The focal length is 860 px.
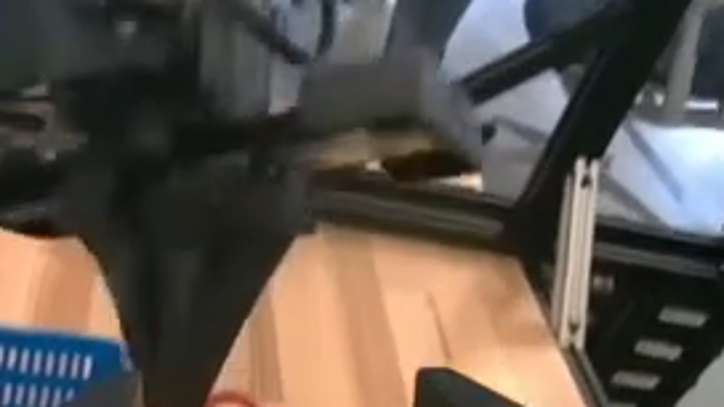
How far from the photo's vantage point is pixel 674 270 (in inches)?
32.73

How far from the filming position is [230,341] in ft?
0.872

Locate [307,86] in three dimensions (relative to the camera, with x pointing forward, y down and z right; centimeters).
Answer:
(23.2, -3.1, -1.5)

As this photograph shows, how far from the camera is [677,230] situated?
0.889 metres

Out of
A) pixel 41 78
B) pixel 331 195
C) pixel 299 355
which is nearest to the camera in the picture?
pixel 41 78

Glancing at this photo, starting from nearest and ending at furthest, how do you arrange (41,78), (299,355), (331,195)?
(41,78) → (299,355) → (331,195)

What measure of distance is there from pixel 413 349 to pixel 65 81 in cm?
45.5

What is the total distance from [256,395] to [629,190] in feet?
8.531

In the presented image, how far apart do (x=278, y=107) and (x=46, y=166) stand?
87 mm

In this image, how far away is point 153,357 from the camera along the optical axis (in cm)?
25.2

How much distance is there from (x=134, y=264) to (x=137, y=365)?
0.103 ft

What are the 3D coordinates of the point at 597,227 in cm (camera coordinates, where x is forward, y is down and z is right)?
(84.3, 2.4, 21.2)

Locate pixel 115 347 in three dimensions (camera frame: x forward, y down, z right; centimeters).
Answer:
(46.2, 8.0, -13.7)

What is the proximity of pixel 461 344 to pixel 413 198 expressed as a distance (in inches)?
6.62

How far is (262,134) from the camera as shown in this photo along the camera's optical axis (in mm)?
248

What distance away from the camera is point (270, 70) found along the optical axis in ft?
0.855

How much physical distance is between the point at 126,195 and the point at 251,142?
0.141 feet

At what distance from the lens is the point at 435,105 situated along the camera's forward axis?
228 mm

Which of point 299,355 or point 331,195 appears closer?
point 299,355

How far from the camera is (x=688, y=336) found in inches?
34.19

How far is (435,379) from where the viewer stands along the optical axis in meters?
0.105
